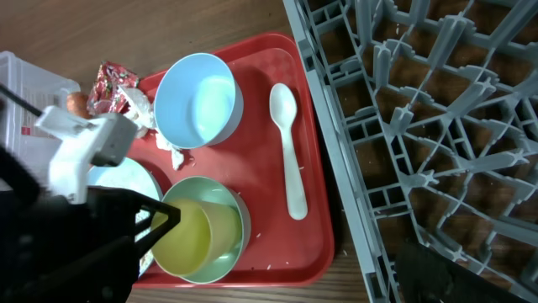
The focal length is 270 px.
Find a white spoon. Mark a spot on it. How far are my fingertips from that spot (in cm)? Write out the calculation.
Where the fingertips would meet: pixel (265, 250), depth ≈ 9.5 cm
White spoon: pixel (282, 105), depth ≈ 32.7 cm
Forward = object depth - fingertip depth = 32.7 - 9.5 = 23.2 cm
Right of the fingertips ≈ 2.0 cm
Down from the fingertips ≈ -8.8 cm
Total distance = √(forward² + right² + down²) = √(23.2² + 2.0² + (-8.8)²) = 24.9 cm
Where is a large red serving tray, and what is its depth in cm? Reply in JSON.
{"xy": [290, 244], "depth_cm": 31.3}
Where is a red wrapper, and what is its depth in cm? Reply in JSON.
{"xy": [107, 101], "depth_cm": 42.5}
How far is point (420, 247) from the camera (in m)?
0.08
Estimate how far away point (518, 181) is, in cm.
22.2
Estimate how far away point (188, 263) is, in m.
0.27
